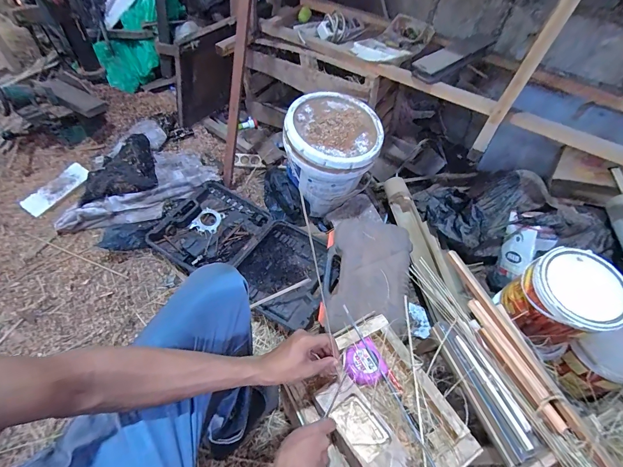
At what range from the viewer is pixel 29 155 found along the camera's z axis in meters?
1.201

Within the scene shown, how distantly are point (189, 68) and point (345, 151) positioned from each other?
2.308ft

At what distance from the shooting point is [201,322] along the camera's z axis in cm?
48.2

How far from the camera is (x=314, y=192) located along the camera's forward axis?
105.7 centimetres

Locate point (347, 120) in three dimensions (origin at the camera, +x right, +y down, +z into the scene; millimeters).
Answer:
(113, -361, 1006)

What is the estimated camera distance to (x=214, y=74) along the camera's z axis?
121.6cm

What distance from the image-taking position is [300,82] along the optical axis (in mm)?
1141

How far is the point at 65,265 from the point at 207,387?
837mm

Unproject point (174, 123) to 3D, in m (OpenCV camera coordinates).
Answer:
(-0.556, -0.445, 1.283)

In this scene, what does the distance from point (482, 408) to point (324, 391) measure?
29.6 centimetres

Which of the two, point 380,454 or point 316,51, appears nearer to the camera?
point 380,454

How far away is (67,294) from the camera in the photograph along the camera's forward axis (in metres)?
0.914

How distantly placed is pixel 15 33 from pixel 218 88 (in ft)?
3.704

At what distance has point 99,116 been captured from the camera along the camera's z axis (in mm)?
1185

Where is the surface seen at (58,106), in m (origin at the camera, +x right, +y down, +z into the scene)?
(-0.906, -0.453, 1.128)

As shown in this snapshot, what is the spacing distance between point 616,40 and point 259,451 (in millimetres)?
1659

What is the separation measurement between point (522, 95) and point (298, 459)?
4.560 ft

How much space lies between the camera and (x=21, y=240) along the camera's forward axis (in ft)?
3.295

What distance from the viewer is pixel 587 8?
1.047 metres

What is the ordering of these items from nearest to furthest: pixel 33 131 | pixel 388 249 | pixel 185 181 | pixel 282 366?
pixel 282 366
pixel 388 249
pixel 185 181
pixel 33 131

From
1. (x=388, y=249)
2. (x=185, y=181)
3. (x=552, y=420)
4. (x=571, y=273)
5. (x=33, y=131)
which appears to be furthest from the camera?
(x=33, y=131)

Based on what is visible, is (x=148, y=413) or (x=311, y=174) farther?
(x=311, y=174)

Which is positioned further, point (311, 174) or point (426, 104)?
point (426, 104)
